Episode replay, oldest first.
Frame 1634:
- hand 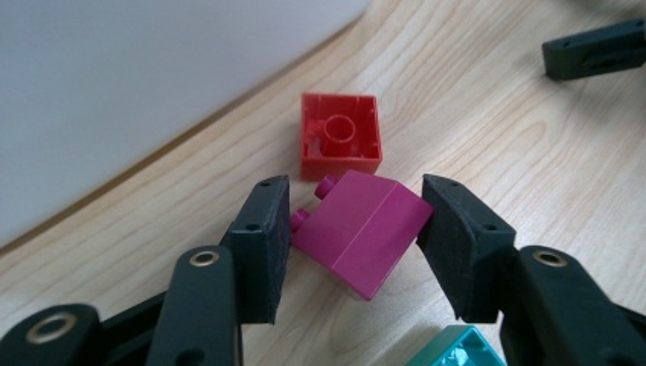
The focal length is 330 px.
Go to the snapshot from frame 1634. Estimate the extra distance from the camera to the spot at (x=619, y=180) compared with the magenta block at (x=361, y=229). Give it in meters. 0.075
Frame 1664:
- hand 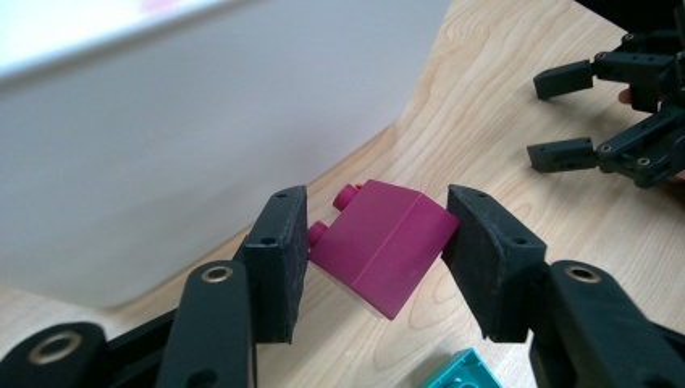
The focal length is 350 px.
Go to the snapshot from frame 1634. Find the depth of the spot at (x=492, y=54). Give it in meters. 0.190
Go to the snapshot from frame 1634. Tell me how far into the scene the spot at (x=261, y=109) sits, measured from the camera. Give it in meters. 0.159
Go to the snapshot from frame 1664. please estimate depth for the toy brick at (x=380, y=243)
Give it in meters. 0.090
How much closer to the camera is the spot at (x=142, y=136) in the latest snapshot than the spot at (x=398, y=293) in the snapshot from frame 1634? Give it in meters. 0.034
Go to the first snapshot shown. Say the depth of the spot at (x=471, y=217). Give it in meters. 0.076
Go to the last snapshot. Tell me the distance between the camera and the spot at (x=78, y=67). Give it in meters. 0.072
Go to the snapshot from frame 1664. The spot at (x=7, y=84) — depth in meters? 0.067
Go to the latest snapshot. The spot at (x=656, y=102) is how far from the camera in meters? 0.255
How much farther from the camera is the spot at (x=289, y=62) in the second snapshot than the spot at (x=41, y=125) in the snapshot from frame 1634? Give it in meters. 0.029
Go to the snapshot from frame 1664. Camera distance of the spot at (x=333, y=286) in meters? 0.202
